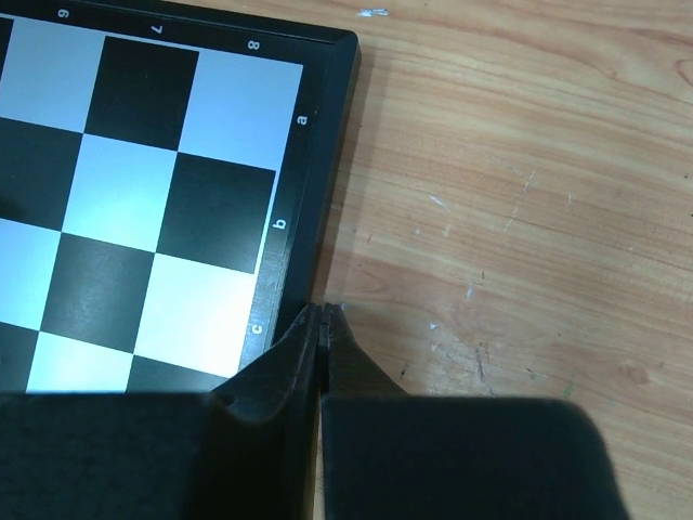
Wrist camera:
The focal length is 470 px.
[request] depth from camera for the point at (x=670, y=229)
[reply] The point at (x=670, y=229) is at a depth of 14.5 centimetres.
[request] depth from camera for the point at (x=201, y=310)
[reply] The point at (x=201, y=310) is at a depth of 14.2 centimetres.
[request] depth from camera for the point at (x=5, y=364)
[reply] The point at (x=5, y=364) is at a depth of 14.4 centimetres.
